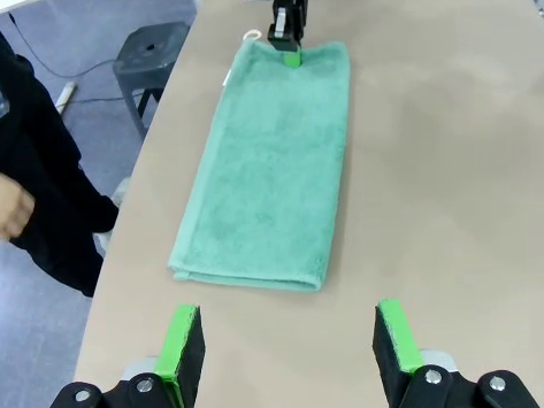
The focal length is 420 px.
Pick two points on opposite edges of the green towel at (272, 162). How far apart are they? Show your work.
True size ≈ 16.8 cm
Edge pixels: (203, 154), (340, 171)
Size in pixels = √((340 − 203)² + (171 − 154)²) = 138 px
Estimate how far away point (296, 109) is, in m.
0.518
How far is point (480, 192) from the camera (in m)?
0.434
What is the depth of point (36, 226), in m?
0.752
